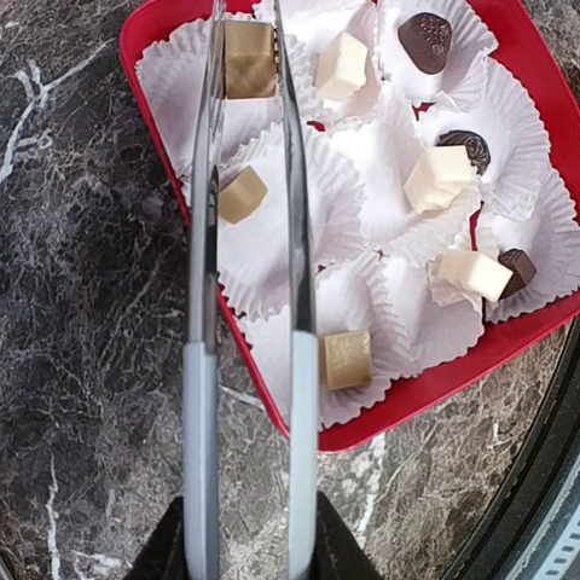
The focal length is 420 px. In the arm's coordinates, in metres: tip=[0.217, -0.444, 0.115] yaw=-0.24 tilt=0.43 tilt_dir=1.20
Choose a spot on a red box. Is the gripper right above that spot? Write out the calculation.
Red box: at (522, 53)
Spot straight below the gripper: (236, 408)
Error right in the image ≈ 0.143 m
Error up in the image ≈ 0.169 m
Image right, in the arm's axes = (cos(yaw), sin(yaw)) = (cos(-0.24), sin(-0.24)) = (0.971, -0.238)
Image up, in the arm's axes = (-sin(yaw), cos(yaw)) = (0.238, 0.971)
Move = error right * image right + error up * image up = 0.143 * (0.971, -0.238) + 0.169 * (0.238, 0.971) = (0.179, 0.130) m
New position = tip + move = (0.217, -0.444) + (0.179, 0.130) = (0.396, -0.314) m
Distance to move = sqrt(0.179^2 + 0.130^2) = 0.221 m
Lined up (within 0.02 m)? 0.221 >= 0.02, so no
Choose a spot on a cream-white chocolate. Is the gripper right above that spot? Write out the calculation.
Cream-white chocolate: at (441, 172)
Spot straight below the gripper: (236, 408)
Error right in the image ≈ 0.086 m
Error up in the image ≈ 0.102 m
Image right, in the arm's axes = (cos(yaw), sin(yaw)) = (cos(-0.24), sin(-0.24)) = (0.971, -0.238)
Image up, in the arm's axes = (-sin(yaw), cos(yaw)) = (0.238, 0.971)
Move = error right * image right + error up * image up = 0.086 * (0.971, -0.238) + 0.102 * (0.238, 0.971) = (0.108, 0.079) m
New position = tip + move = (0.217, -0.444) + (0.108, 0.079) = (0.325, -0.365) m
Distance to move = sqrt(0.108^2 + 0.079^2) = 0.134 m
Lined up (within 0.02 m)? 0.134 >= 0.02, so no
